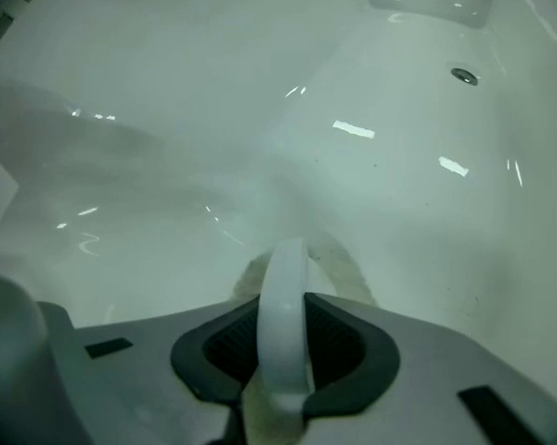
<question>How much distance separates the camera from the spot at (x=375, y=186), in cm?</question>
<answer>18.8</answer>
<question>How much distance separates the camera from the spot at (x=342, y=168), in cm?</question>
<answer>21.2</answer>
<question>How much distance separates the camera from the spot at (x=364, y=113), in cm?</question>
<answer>21.5</answer>
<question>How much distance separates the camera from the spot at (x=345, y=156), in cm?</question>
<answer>21.4</answer>
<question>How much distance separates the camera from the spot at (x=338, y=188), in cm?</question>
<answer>20.7</answer>
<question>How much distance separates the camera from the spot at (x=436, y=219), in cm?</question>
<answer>14.8</answer>
